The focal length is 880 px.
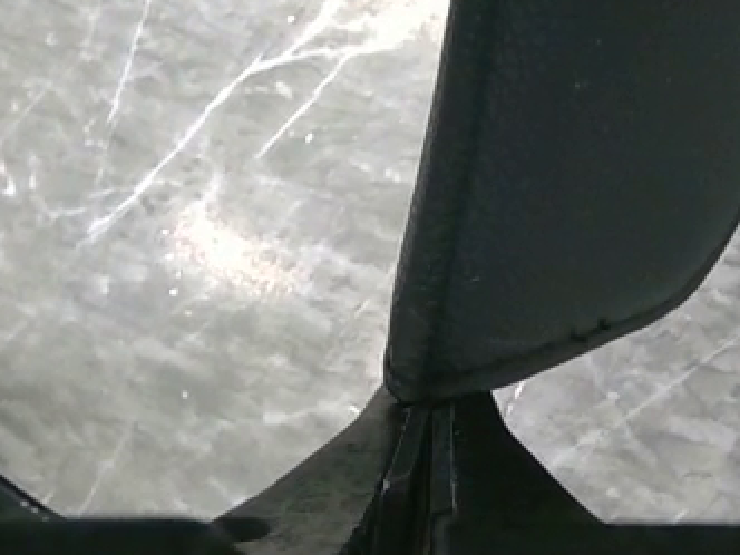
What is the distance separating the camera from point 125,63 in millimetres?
395

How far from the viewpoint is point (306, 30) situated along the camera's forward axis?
0.366 meters

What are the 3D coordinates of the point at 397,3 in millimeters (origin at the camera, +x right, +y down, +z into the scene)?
(12, -111, 353)

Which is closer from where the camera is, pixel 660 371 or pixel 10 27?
pixel 660 371

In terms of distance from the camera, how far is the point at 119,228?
1.308 feet

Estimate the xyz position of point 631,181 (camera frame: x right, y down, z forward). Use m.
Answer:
(0.038, -0.014, 0.124)

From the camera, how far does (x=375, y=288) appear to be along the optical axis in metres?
0.360

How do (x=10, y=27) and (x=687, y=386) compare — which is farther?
(x=10, y=27)

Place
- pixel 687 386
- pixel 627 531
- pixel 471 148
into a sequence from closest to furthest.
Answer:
1. pixel 627 531
2. pixel 471 148
3. pixel 687 386

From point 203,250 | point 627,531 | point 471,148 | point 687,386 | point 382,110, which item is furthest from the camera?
point 203,250

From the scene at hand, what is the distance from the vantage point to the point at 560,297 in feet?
0.408

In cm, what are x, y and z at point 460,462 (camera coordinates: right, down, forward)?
(1.0, 2.0, 9.4)

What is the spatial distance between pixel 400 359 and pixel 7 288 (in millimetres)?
347

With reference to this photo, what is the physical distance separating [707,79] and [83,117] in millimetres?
330

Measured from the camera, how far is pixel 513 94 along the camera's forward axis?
101 mm

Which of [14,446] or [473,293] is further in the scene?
[14,446]

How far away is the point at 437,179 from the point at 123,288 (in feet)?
1.040

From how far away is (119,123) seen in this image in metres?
0.397

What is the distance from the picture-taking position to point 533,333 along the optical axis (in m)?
0.124

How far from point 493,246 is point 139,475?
325mm

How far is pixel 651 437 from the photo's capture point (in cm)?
32.5

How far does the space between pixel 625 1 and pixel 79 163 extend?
33.9 centimetres
